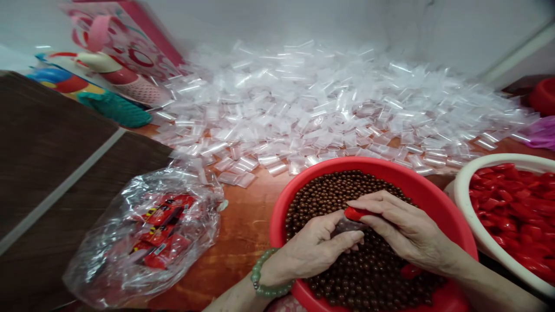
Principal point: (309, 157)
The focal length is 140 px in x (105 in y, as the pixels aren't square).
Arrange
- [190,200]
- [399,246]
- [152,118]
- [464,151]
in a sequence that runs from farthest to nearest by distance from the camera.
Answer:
[152,118], [464,151], [190,200], [399,246]

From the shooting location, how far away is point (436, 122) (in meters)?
0.471

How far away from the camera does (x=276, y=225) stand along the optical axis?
9.20 inches

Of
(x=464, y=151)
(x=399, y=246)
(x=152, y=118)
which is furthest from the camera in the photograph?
(x=152, y=118)

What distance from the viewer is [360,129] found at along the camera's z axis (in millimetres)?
468

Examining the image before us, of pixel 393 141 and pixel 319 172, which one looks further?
pixel 393 141

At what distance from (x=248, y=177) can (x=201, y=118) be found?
351 millimetres

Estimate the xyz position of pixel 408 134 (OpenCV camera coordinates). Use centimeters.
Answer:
(32.7, -10.2, 46.2)

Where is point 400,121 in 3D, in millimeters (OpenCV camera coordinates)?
(315, -166, 482)

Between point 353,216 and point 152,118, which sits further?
point 152,118

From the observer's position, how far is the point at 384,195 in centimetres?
17.2

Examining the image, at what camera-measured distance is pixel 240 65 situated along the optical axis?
48.1 cm

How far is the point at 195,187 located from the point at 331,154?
1.220 feet

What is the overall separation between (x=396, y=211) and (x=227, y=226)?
0.377m

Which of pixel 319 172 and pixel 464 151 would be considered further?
pixel 464 151

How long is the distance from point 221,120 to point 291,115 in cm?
25.6

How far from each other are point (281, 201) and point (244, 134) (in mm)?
302

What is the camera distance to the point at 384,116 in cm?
47.7

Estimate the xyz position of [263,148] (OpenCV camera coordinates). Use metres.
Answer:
(-0.137, -0.034, 0.411)

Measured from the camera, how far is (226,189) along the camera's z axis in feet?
1.255

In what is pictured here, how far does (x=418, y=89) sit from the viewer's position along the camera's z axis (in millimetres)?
469

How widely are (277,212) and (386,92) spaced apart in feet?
1.891

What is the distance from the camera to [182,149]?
42.7 centimetres
